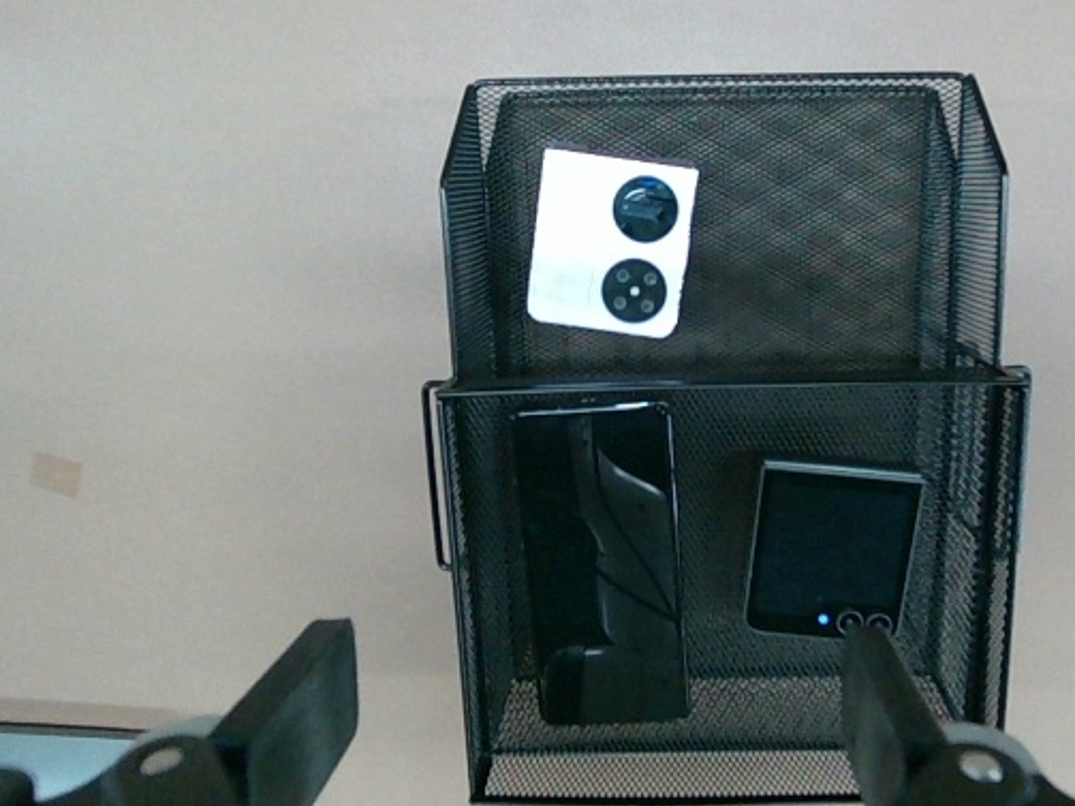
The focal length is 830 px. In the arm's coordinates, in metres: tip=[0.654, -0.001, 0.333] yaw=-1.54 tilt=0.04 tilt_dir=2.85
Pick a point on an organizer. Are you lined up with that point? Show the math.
Organizer: at (719, 383)
Where the gripper would land: (639, 399)
Gap right in the picture ≈ 0.033 m
Gap up in the picture ≈ 0.013 m
Picture right, in the arm's axes = (cos(yaw), sin(yaw)) = (cos(-1.54), sin(-1.54)) = (0.031, -1.000)
Picture up, in the arm's axes = (-sin(yaw), cos(yaw)) = (1.000, 0.031)
Move = gap right · picture right + gap up · picture up = 0.033 · (0.031, -1.000) + 0.013 · (1.000, 0.031) = (0.014, -0.033) m
Target = tip + move = (0.654, -0.001) + (0.014, -0.033) = (0.668, -0.034) m
Distance to move = √(0.014² + (-0.033)²) = 0.036 m
Lined up (within 0.02 m)? 0.036 ≥ 0.02, so no
